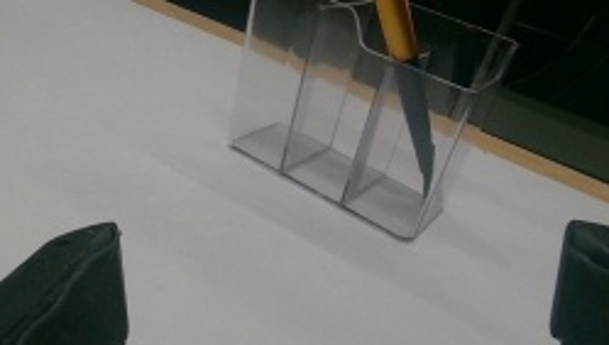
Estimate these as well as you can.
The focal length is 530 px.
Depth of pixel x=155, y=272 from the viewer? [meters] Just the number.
0.216
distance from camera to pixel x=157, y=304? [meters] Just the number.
0.201
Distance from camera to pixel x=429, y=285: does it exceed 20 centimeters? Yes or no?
yes
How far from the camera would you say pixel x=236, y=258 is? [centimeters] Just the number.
23.7
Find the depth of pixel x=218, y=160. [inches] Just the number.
12.2
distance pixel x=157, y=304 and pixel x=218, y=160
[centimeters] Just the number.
12.4
